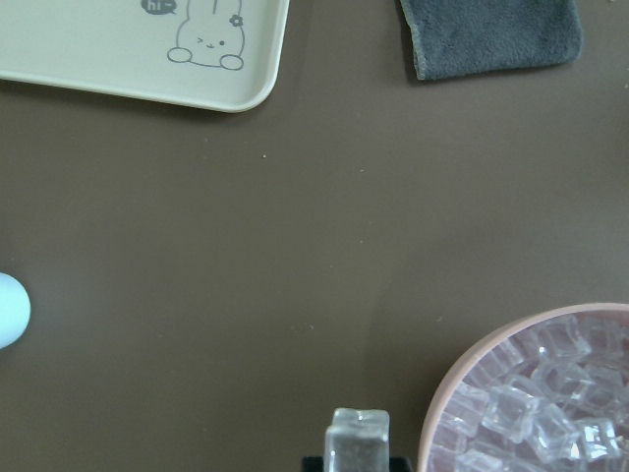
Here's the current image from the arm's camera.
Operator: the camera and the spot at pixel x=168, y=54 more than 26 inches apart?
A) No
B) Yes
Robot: A
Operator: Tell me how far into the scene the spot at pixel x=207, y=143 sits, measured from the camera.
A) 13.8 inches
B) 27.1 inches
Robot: A
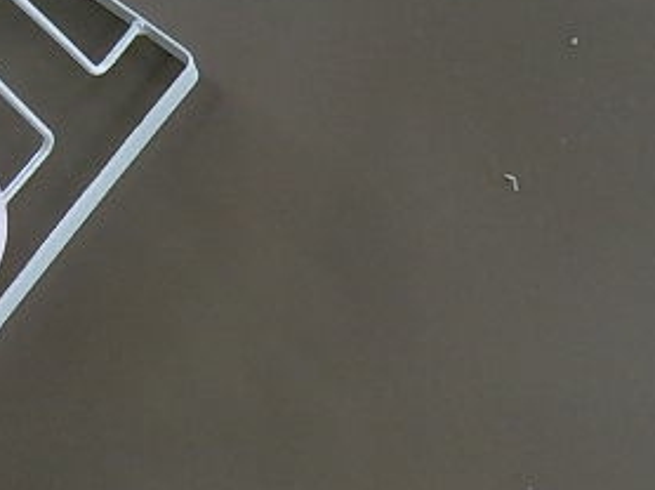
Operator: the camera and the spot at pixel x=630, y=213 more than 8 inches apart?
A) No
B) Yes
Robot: B
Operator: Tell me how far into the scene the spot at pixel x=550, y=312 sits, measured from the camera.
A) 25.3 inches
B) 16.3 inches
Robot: B
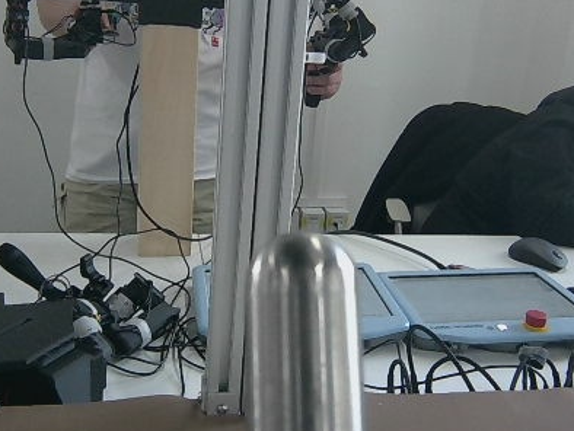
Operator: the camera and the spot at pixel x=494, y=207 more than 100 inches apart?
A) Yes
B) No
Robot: B
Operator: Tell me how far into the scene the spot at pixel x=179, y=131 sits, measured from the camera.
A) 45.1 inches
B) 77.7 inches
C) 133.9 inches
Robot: A
